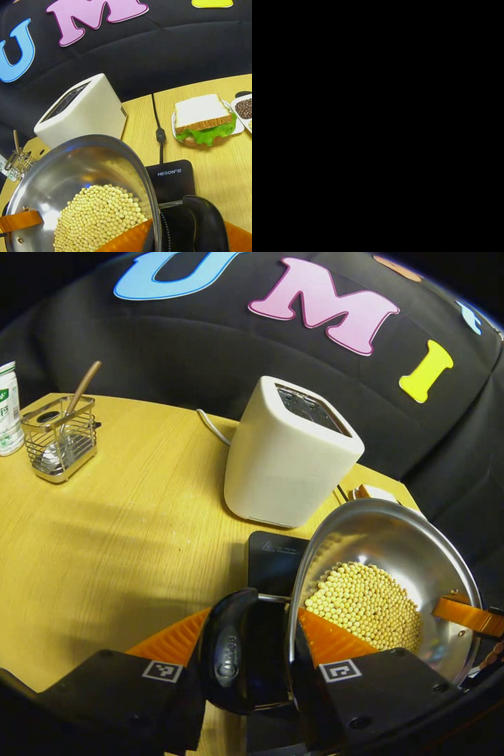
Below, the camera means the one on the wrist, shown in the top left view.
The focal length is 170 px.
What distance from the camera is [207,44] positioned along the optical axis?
532mm

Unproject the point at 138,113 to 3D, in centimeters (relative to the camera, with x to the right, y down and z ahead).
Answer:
(3.6, -4.2, 50.0)

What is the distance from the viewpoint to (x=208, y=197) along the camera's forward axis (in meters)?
0.194

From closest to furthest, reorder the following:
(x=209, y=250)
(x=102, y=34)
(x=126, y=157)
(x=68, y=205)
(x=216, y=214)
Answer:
(x=209, y=250), (x=216, y=214), (x=126, y=157), (x=68, y=205), (x=102, y=34)

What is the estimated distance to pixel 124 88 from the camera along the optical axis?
704mm

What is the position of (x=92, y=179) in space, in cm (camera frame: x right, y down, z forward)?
(-5.3, 8.4, 23.7)

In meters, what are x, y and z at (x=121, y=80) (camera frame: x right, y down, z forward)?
(-0.030, -0.212, 0.683)

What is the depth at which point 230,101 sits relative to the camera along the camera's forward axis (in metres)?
0.341

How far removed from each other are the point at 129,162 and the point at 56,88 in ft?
2.302

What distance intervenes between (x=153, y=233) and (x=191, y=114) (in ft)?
0.843

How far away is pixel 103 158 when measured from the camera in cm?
21.2

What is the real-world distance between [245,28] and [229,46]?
12.5 centimetres

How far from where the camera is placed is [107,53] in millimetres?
616

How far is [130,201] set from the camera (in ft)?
0.601

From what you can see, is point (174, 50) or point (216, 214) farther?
point (174, 50)

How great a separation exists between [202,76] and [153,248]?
27.26 inches

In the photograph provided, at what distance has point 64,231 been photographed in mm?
195

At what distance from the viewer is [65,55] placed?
0.626 metres

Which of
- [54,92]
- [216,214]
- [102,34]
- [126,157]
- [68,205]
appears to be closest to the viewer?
[216,214]

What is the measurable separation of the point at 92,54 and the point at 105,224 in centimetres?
64.7

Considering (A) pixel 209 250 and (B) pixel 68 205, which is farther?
(B) pixel 68 205

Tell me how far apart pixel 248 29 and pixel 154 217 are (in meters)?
0.760

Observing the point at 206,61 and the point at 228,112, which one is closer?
the point at 228,112
